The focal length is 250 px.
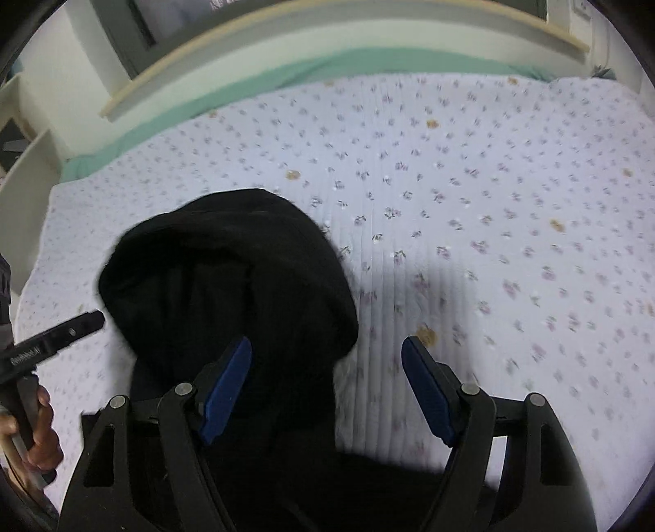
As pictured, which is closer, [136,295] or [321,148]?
[136,295]

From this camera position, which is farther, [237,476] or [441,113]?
[441,113]

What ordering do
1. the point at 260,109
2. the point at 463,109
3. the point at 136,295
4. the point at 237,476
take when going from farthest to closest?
1. the point at 260,109
2. the point at 463,109
3. the point at 136,295
4. the point at 237,476

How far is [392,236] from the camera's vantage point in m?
0.25

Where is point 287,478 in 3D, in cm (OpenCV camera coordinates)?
(-3.4, 16.9, 15.3)

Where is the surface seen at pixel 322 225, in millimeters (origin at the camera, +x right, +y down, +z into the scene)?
(-7, -51, 274)

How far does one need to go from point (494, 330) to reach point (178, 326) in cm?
30.9

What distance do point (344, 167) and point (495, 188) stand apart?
19.4 centimetres

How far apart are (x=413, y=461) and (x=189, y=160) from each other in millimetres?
538

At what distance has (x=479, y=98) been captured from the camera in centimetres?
28.7

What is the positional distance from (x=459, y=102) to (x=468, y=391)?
0.42 metres

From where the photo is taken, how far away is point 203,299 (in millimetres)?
230

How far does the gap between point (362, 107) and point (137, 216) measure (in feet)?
1.45

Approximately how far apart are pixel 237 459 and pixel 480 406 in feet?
0.65

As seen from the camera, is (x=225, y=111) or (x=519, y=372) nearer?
(x=519, y=372)

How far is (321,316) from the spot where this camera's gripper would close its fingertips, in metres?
0.05

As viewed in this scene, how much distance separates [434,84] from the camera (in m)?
0.31

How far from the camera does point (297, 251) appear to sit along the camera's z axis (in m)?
0.19

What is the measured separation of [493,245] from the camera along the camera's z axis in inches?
8.74

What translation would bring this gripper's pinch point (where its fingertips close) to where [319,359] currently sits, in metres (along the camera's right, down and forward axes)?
(-0.009, 0.033, 0.061)

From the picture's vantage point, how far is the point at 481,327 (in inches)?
7.70

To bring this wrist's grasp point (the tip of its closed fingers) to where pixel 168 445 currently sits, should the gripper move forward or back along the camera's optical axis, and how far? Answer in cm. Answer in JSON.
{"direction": "back", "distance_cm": 8.4}

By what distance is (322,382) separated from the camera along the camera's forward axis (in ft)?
0.65

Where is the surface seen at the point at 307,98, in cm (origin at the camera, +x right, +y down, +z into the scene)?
(-3.9, -30.7, 36.7)

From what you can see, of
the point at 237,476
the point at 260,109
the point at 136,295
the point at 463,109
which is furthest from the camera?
the point at 260,109

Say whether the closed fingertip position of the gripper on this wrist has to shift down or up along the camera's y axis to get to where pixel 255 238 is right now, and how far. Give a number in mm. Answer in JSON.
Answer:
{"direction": "up", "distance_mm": 62}

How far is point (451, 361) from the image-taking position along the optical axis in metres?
0.19
